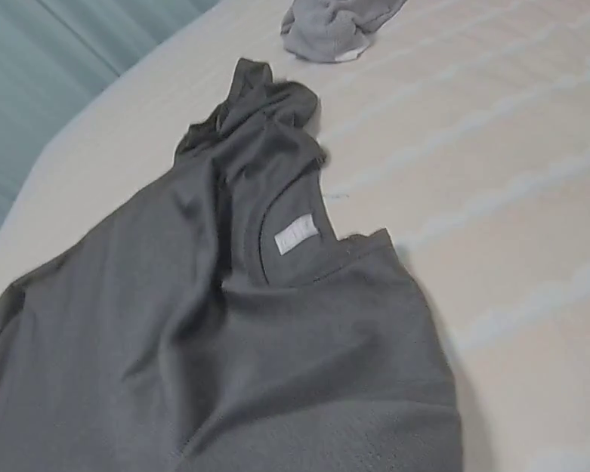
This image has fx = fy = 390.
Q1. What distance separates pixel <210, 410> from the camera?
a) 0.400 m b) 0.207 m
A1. b) 0.207 m

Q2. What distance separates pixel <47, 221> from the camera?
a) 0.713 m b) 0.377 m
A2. a) 0.713 m

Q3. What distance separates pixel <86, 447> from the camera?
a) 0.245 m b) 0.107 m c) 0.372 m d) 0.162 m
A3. a) 0.245 m

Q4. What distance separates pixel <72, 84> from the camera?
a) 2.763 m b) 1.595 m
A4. b) 1.595 m

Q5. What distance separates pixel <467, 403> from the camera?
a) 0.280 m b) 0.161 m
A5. b) 0.161 m

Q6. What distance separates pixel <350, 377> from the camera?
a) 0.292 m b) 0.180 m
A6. b) 0.180 m

